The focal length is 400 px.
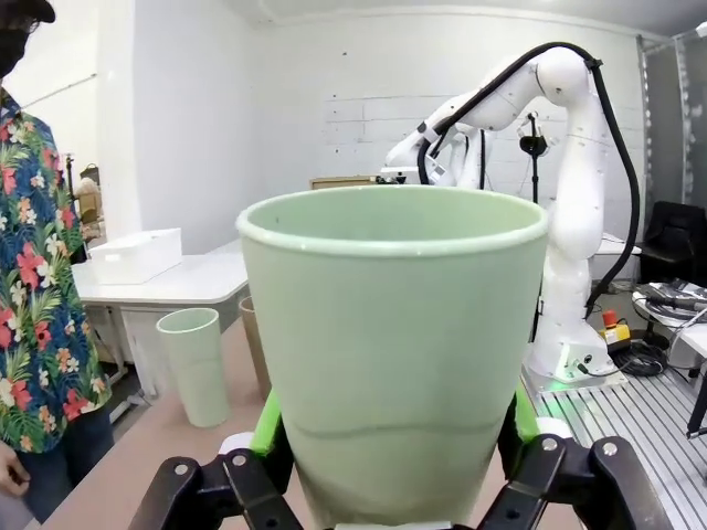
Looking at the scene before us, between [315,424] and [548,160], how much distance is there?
363.0 cm

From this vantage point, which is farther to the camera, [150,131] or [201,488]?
[150,131]

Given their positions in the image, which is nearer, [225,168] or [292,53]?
[225,168]

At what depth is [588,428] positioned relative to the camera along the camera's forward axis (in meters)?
0.654

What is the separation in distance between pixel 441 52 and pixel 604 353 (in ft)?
10.557

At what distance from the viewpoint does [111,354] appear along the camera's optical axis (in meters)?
2.447

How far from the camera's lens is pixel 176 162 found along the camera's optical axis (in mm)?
2145

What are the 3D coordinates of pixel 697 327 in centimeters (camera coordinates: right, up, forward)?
(89.0, -14.3, 75.9)

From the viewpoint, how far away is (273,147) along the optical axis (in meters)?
3.529

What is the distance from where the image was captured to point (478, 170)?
182.6cm

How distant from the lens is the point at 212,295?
1156mm

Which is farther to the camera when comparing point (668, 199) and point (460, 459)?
point (668, 199)

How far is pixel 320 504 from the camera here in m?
0.105

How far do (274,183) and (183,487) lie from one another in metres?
3.711

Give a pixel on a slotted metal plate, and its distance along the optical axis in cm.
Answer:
(635, 424), 62.8 cm

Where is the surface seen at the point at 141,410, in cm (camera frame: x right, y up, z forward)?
(-125.5, -81.1, 203.0)

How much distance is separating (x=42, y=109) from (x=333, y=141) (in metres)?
3.157

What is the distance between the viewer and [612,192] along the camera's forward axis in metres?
3.124
